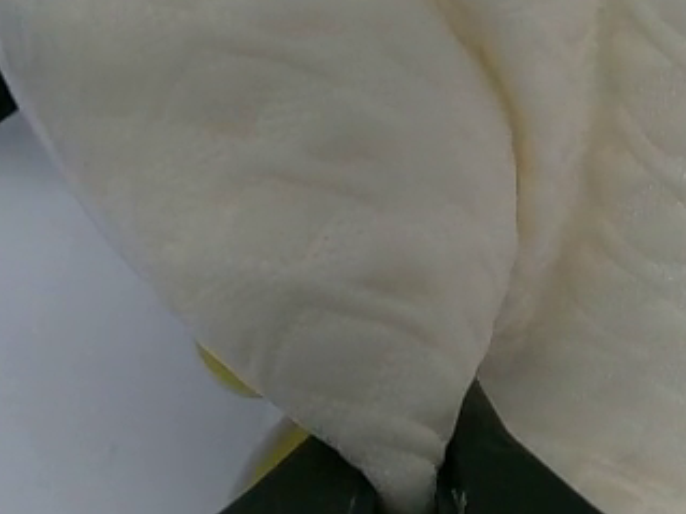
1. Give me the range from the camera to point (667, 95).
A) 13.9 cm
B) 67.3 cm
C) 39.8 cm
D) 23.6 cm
A)
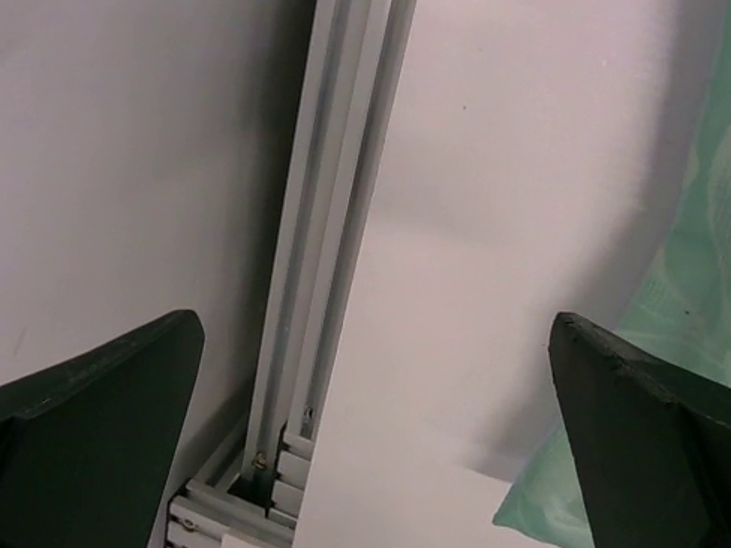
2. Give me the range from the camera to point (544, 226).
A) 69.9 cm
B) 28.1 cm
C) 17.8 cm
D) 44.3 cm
B)
